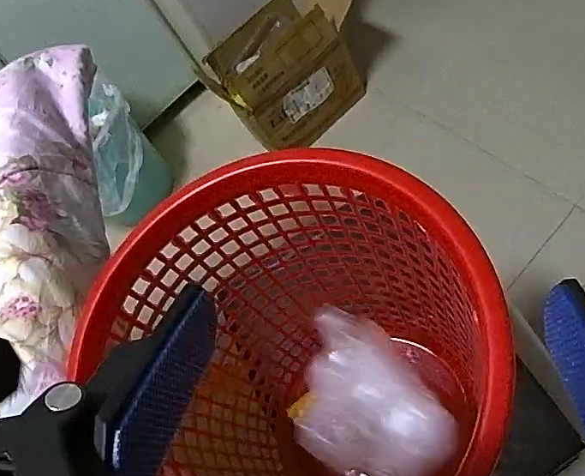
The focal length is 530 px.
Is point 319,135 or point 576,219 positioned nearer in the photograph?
point 576,219

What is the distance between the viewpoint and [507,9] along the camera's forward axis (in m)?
1.133

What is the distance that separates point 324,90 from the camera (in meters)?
1.119

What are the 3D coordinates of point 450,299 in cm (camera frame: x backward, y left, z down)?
(-23.7, -7.2, 3.0)

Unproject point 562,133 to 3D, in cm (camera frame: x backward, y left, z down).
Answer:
(-91.6, -52.2, -19.5)

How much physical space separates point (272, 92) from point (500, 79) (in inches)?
19.47

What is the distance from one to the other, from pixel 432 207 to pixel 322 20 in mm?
919

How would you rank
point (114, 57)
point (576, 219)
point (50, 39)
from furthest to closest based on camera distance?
point (114, 57) > point (50, 39) > point (576, 219)

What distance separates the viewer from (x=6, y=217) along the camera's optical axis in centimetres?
31.3

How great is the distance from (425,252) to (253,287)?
0.116 m

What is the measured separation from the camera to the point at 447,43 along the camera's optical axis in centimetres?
116.0

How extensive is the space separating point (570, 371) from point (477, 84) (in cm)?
108.7

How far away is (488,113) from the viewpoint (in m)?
1.016

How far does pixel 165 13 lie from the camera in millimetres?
1182

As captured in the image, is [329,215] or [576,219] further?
[576,219]

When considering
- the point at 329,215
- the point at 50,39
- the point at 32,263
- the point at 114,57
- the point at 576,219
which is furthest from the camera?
the point at 114,57

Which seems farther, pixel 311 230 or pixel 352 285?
pixel 352 285

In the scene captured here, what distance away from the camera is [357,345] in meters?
0.304

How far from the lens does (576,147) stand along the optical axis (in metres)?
0.889

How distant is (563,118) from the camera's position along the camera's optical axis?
92.9 cm

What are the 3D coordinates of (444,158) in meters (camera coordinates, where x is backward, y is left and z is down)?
(-1.014, -0.303, -0.157)

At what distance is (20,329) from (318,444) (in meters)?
0.173

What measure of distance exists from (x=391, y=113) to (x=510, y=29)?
0.360 metres
